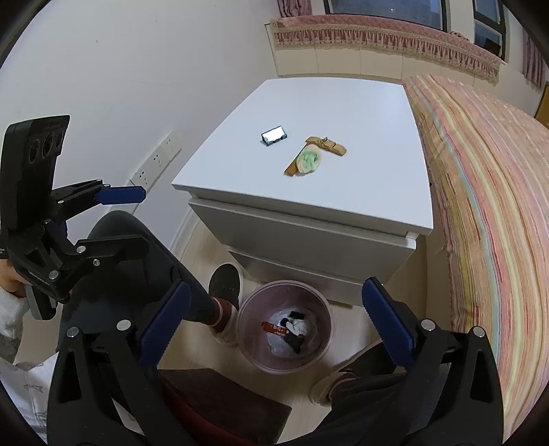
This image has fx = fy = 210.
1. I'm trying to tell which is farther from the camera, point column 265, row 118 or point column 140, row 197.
point column 265, row 118
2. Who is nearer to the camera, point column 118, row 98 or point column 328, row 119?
point column 328, row 119
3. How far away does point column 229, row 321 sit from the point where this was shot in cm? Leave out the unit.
53.7
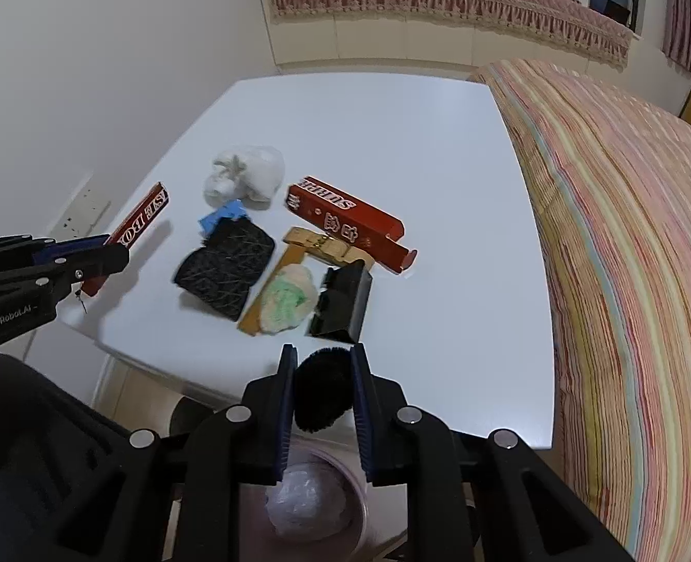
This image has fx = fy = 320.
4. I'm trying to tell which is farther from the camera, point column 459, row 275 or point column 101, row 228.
point column 101, row 228
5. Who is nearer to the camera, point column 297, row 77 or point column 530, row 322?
point column 530, row 322
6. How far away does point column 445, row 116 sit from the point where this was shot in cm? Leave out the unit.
27.1
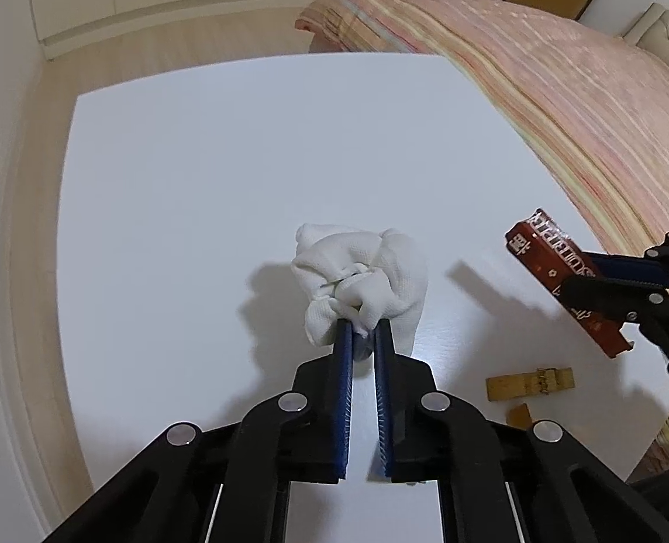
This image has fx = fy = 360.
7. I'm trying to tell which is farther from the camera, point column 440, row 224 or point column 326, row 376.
point column 440, row 224
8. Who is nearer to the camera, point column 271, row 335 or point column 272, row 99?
point column 271, row 335
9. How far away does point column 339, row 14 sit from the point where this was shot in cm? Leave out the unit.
61.6
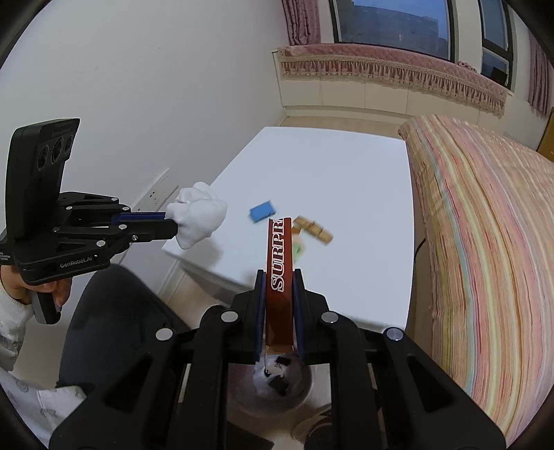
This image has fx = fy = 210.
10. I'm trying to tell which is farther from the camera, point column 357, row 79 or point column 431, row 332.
point column 357, row 79
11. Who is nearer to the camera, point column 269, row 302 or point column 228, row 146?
point column 269, row 302
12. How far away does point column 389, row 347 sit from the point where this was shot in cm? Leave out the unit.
5.8
